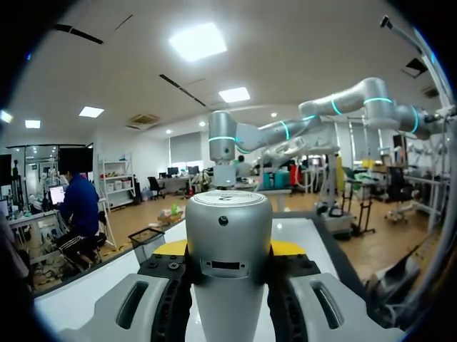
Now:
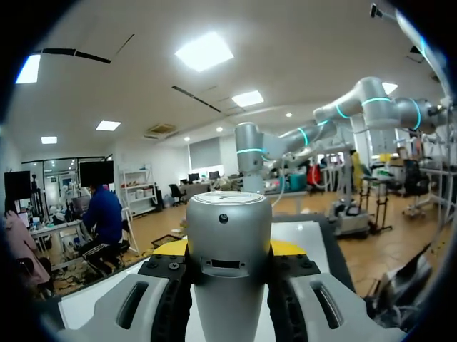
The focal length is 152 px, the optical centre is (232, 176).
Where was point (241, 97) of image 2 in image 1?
[228, 92]
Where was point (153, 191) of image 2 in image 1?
[131, 183]
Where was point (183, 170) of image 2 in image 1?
[162, 163]
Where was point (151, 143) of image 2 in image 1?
[132, 133]
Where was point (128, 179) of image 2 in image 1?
[108, 170]
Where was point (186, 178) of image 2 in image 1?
[165, 171]
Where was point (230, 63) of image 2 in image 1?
[222, 56]
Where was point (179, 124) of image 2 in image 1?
[162, 115]
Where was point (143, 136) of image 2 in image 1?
[125, 125]
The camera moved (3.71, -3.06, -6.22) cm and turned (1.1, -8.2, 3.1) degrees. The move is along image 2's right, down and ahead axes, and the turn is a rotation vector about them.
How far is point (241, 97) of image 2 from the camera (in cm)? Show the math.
In image 1: (228, 92)
Lens distortion: too large to triangulate
Depth ≈ 302.2 cm
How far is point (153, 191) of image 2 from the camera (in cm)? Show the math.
In image 1: (131, 183)
Lens distortion: too large to triangulate
Depth ≈ 471.2 cm
